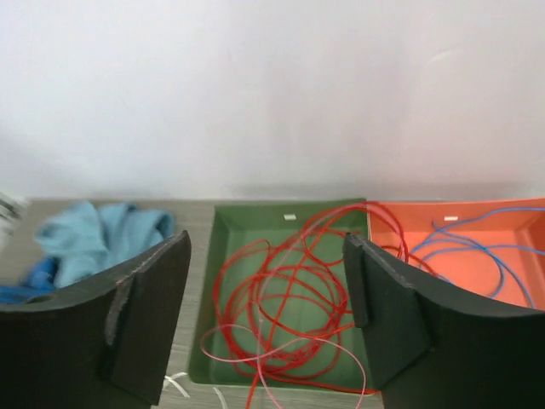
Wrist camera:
Operator: If the orange tray at pixel (472, 270) were slid sideways to the farther side edge of the photo, which edge would it reach, left or right? Return JSON.
Robot: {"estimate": "left"}
Operator: If the robot turned its wrist camera as little as possible so that the teal cloth at pixel (91, 239) ended up dead centre, would it turn right or left? Return JSON.
Robot: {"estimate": "left"}
